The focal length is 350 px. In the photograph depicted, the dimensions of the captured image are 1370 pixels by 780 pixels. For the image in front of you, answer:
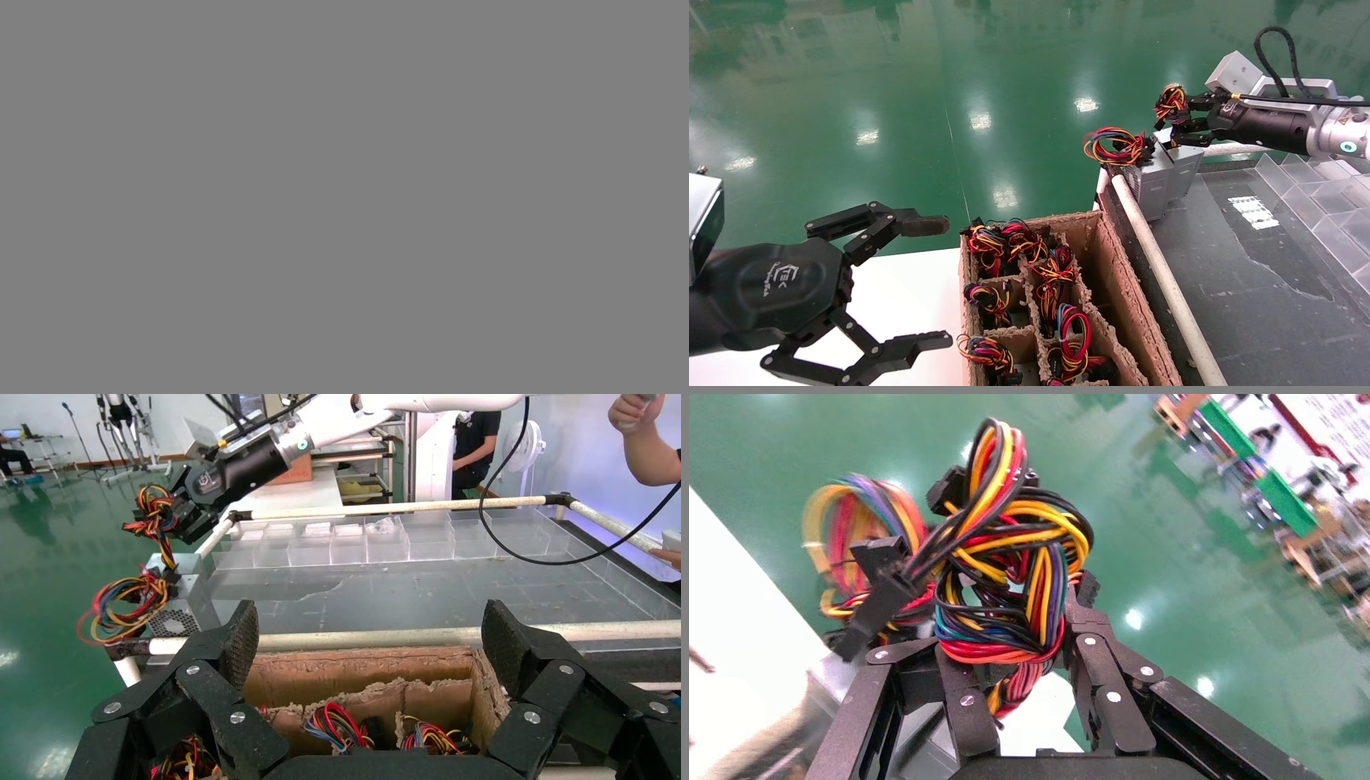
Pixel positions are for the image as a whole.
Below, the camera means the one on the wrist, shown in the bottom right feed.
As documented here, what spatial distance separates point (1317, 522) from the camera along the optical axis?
4.022m

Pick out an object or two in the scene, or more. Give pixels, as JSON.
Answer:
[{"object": "wires", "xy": [1010, 579]}]
